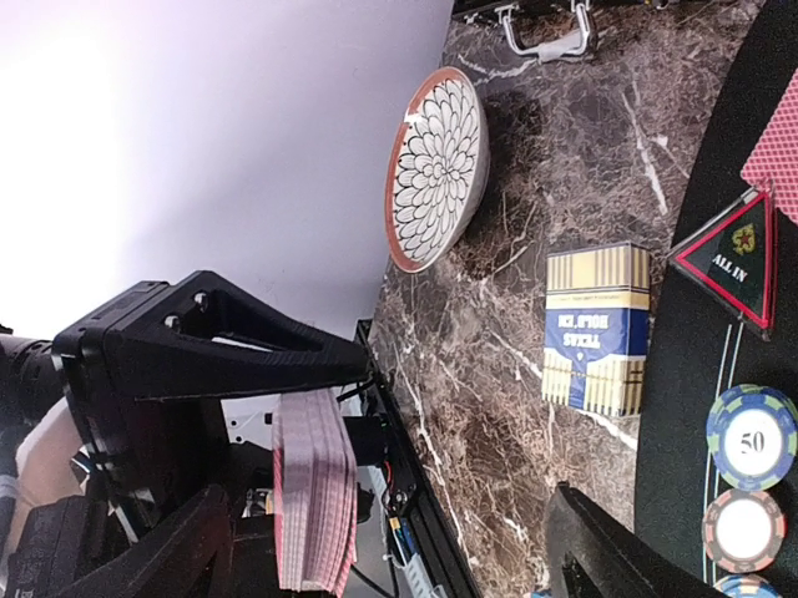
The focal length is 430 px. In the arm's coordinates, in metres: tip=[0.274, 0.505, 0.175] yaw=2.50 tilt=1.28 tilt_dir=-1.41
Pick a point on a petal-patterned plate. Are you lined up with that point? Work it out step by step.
Petal-patterned plate: at (442, 155)
Where the gripper would land if lowered straight down: (708, 447)
Error right in the image ≈ -0.219 m
Error up in the image ≈ 0.286 m
Image right, in the arm's axes = (cos(yaw), sin(yaw)) = (cos(2.50), sin(2.50)) = (-0.801, 0.598)
Image up, in the arm's axes = (-sin(yaw), cos(yaw)) = (-0.598, -0.801)
Move = error right * image right + error up * image up = -0.219 * (-0.801, 0.598) + 0.286 * (-0.598, -0.801) = (0.004, -0.360) m
New position = tip + move = (0.274, 0.505) + (0.004, -0.360) = (0.278, 0.145) m
Length of the move = sqrt(0.004^2 + (-0.360)^2) = 0.360 m
Lined up (within 0.02 m)? 0.360 >= 0.02, so no
